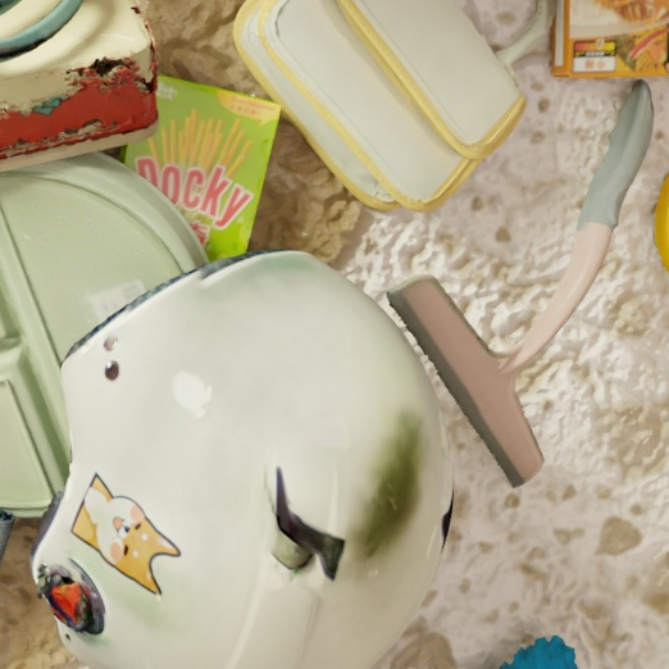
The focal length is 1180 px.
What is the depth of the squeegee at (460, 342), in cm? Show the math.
Endpoints: (393, 310), (651, 90)
Actual size: about 20.5 cm
Size in the image = sqrt((651 - 393)^2 + (310 - 90)^2) = 339 px
Distance from the camera = focal length * actual size / size in the image = 1180 * 20.5 / 339 = 71.4 cm
